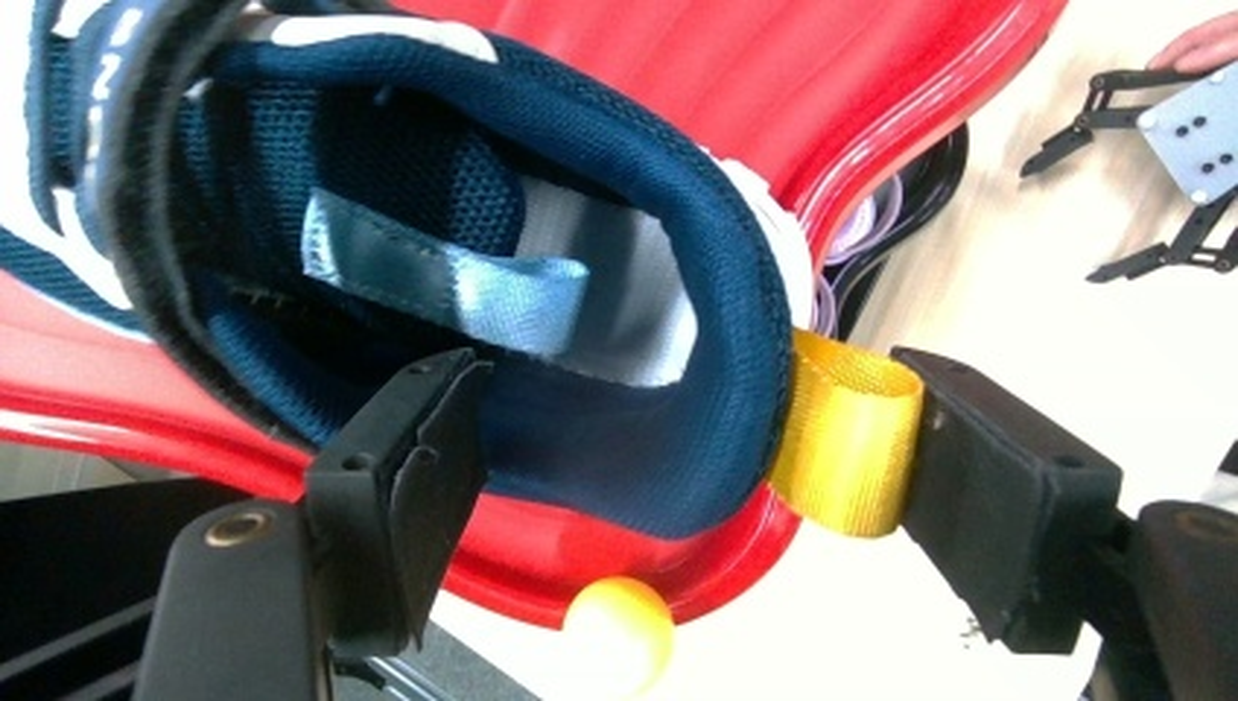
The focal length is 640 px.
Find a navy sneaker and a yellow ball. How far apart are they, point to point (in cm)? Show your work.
Navy sneaker: pixel (363, 191), depth ≈ 10.4 cm
Yellow ball: pixel (617, 623), depth ≈ 16.9 cm
Difference in the image plane ≈ 10.8 cm
Depth difference = 16.9 - 10.4 = 6.5 cm
Straight-line distance = sqrt(difference in the image plane^2 + depth difference^2) = sqrt(10.8^2 + 6.5^2) = 12.6 cm
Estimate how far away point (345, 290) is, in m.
0.115
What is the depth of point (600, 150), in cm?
8.9
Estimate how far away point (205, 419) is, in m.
0.182
